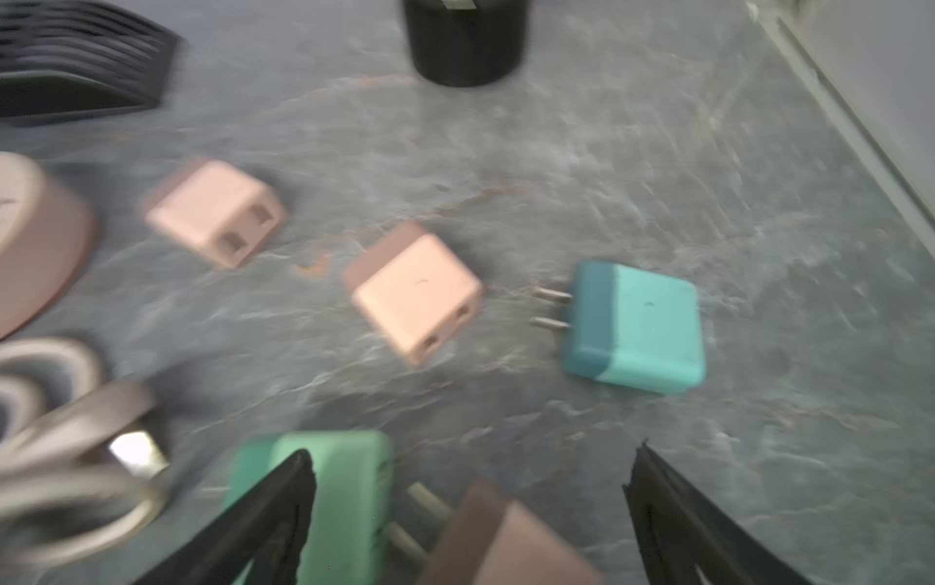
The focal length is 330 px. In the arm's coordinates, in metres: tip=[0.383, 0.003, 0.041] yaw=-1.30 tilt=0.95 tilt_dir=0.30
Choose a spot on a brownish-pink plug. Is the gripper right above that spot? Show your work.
Brownish-pink plug: at (506, 541)
Spot straight below the gripper: (472, 474)
Offset right in the picture: about 0.011 m
Offset up in the picture: about -0.017 m
Picture right, in the arm's axes = (cos(yaw), sin(yaw)) = (cos(-1.30), sin(-1.30)) = (0.267, -0.964)
Picture up, in the arm's axes = (-sin(yaw), cos(yaw)) = (0.964, 0.267)
Move = offset right * picture right + offset up * picture up = 0.011 * (0.267, -0.964) + (-0.017) * (0.964, 0.267) = (-0.013, -0.015) m
New position = tip + move = (0.383, 0.003) + (-0.013, -0.015) = (0.370, -0.012) m
Distance to move = sqrt((-0.013)^2 + (-0.015)^2) = 0.01985 m
Lined up (within 0.02 m)? 0.01985 < 0.02, so yes
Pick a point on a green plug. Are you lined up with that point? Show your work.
Green plug: at (344, 501)
Spot straight below the gripper: (472, 474)
Offset right in the picture: about -0.040 m
Offset up in the picture: about -0.007 m
Picture right, in the arm's axes = (cos(yaw), sin(yaw)) = (cos(-1.30), sin(-1.30)) = (0.267, -0.964)
Picture up, in the arm's axes = (-sin(yaw), cos(yaw)) = (0.964, 0.267)
Move = offset right * picture right + offset up * picture up = -0.040 * (0.267, -0.964) + (-0.007) * (0.964, 0.267) = (-0.017, 0.037) m
New position = tip + move = (0.383, 0.003) + (-0.017, 0.037) = (0.366, 0.040) m
Distance to move = sqrt((-0.017)^2 + 0.037^2) = 0.041 m
Lined up (within 0.02 m)? 0.041 >= 0.02, so no
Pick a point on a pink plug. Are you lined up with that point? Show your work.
Pink plug: at (417, 294)
Spot straight below the gripper: (472, 474)
Offset right in the picture: about -0.021 m
Offset up in the picture: about 0.061 m
Picture right, in the arm's axes = (cos(yaw), sin(yaw)) = (cos(-1.30), sin(-1.30)) = (0.267, -0.964)
Picture up, in the arm's axes = (-sin(yaw), cos(yaw)) = (0.964, 0.267)
Move = offset right * picture right + offset up * picture up = -0.021 * (0.267, -0.964) + 0.061 * (0.964, 0.267) = (0.053, 0.037) m
New position = tip + move = (0.383, 0.003) + (0.053, 0.037) = (0.436, 0.040) m
Distance to move = sqrt(0.053^2 + 0.037^2) = 0.065 m
Lined up (within 0.02 m)? 0.065 >= 0.02, so no
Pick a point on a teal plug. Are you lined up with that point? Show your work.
Teal plug: at (637, 329)
Spot straight below the gripper: (472, 474)
Offset right in the picture: about 0.065 m
Offset up in the picture: about 0.046 m
Picture right, in the arm's axes = (cos(yaw), sin(yaw)) = (cos(-1.30), sin(-1.30)) = (0.267, -0.964)
Picture up, in the arm's axes = (-sin(yaw), cos(yaw)) = (0.964, 0.267)
Move = offset right * picture right + offset up * picture up = 0.065 * (0.267, -0.964) + 0.046 * (0.964, 0.267) = (0.062, -0.050) m
New position = tip + move = (0.383, 0.003) + (0.062, -0.050) = (0.445, -0.047) m
Distance to move = sqrt(0.062^2 + (-0.050)^2) = 0.080 m
Lined up (within 0.02 m)? 0.080 >= 0.02, so no
